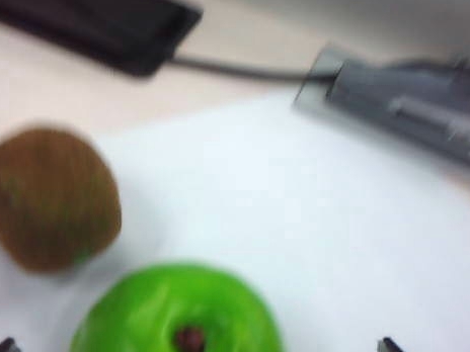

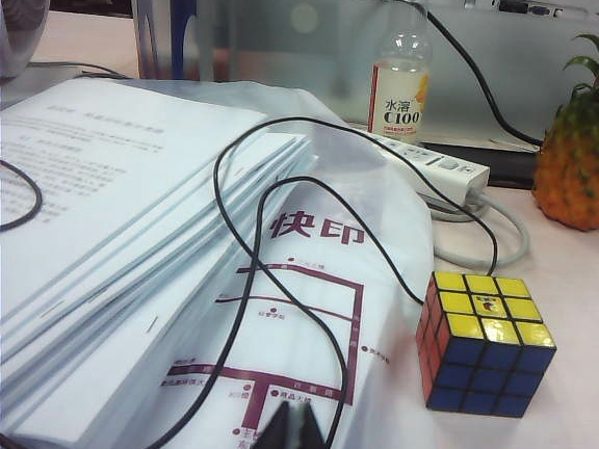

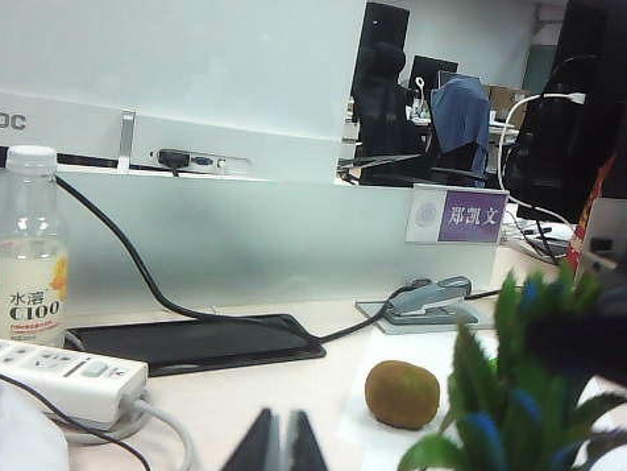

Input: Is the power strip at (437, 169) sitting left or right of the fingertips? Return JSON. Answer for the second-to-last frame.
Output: {"answer": "right"}
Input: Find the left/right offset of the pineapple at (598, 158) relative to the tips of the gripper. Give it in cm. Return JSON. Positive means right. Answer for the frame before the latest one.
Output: {"right_cm": 23.6}
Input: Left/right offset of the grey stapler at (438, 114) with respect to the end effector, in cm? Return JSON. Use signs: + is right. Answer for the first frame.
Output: {"right_cm": 14.1}
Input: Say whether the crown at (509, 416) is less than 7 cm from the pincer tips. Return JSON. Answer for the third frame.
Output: {"answer": false}
